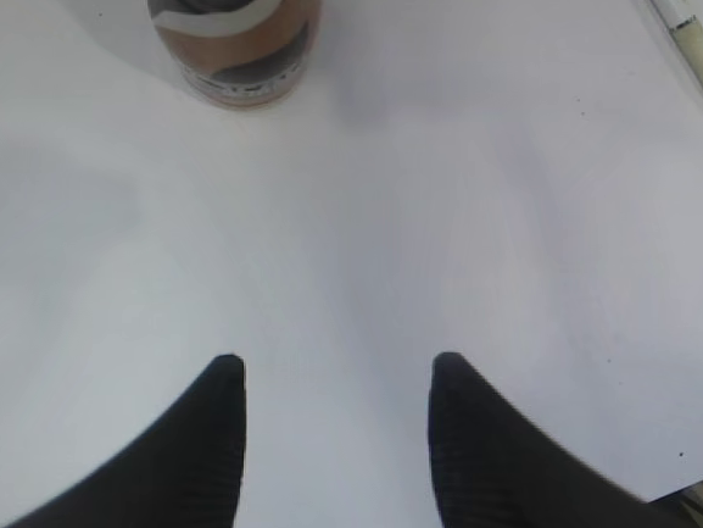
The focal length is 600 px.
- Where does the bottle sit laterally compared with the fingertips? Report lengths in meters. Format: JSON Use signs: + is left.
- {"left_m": 0.029}
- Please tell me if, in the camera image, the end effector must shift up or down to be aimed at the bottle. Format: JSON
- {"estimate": "up"}
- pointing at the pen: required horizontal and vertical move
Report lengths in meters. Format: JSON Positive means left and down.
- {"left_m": -0.169, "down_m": -0.061}
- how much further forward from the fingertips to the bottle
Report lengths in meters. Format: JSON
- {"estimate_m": 0.086}
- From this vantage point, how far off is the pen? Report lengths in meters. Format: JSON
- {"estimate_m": 0.291}
